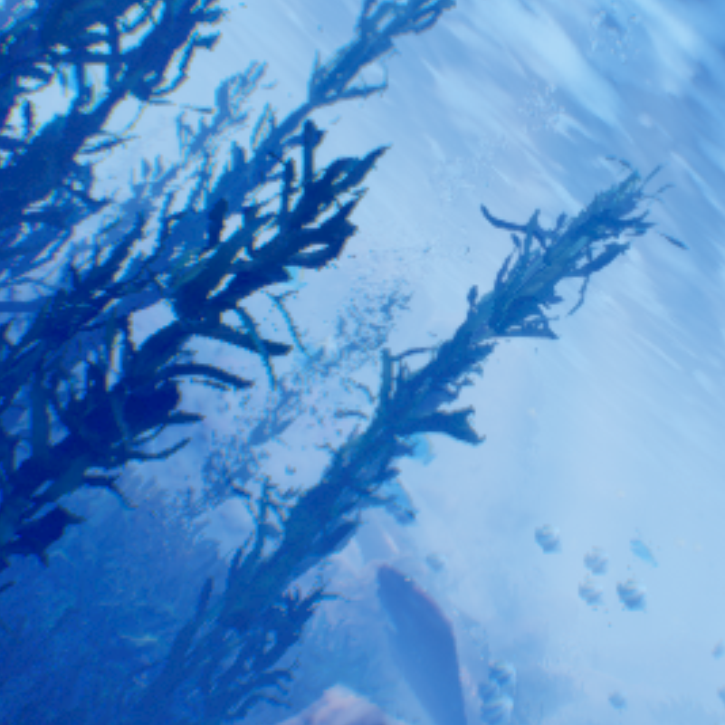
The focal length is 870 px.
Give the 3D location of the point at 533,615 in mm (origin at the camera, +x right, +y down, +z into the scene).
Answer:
(5637, 7913, 27986)

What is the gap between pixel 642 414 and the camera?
49.4 meters

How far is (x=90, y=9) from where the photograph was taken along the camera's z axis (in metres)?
6.21

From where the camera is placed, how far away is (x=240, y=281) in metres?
6.18

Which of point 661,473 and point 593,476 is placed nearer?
point 593,476

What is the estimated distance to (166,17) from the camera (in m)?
7.20

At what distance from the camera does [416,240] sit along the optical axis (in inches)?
2196

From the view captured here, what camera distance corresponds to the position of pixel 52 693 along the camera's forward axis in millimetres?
8703

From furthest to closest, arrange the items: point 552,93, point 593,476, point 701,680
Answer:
point 593,476
point 701,680
point 552,93

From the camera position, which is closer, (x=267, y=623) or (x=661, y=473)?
(x=267, y=623)

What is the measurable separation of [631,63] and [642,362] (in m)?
23.7

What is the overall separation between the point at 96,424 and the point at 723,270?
64.8 feet

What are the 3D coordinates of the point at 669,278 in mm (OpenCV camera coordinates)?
(9735, -2670, 25989)

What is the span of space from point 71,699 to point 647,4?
13350 millimetres

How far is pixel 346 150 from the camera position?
47.6 m

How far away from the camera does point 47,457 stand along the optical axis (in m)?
6.24

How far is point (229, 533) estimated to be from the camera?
26.3 m

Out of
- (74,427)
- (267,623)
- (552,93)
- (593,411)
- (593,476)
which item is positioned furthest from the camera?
(593,411)

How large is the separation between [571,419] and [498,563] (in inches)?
1720

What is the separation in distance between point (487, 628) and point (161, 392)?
908 inches

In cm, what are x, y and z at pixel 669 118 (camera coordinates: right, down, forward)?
(660, -527, 1737)

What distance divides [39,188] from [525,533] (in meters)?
39.5

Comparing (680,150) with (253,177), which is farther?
(680,150)
